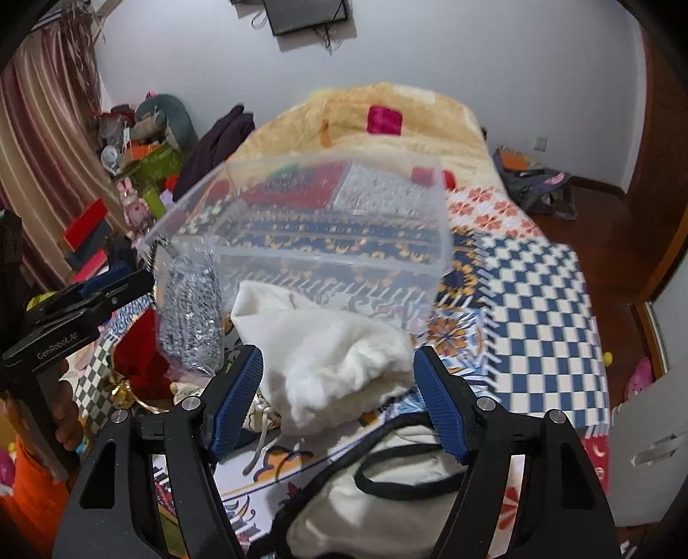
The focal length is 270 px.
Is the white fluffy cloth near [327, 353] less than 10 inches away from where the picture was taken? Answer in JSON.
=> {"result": true}
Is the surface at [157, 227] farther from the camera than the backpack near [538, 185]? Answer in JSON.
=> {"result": false}
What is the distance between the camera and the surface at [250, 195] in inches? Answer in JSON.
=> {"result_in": 12.6}
